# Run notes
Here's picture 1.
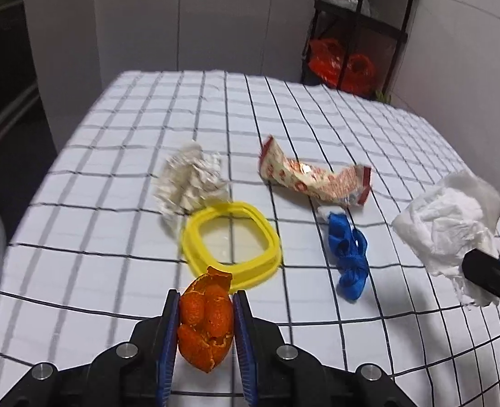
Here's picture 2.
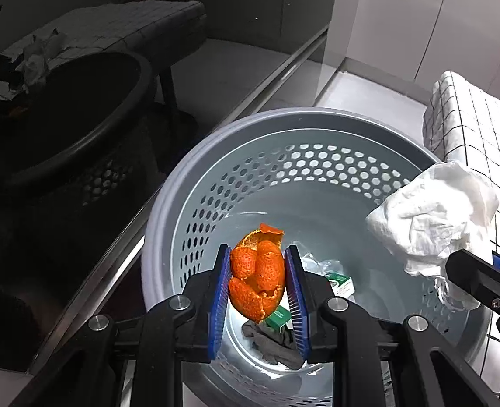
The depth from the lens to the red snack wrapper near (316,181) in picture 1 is 25 cm.
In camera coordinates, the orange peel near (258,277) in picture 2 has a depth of 11 cm.
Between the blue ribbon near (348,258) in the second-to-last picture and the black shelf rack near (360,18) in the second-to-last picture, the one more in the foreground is the blue ribbon.
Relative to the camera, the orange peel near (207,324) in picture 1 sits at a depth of 10 cm.
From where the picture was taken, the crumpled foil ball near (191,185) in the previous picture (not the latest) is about 21 cm away.
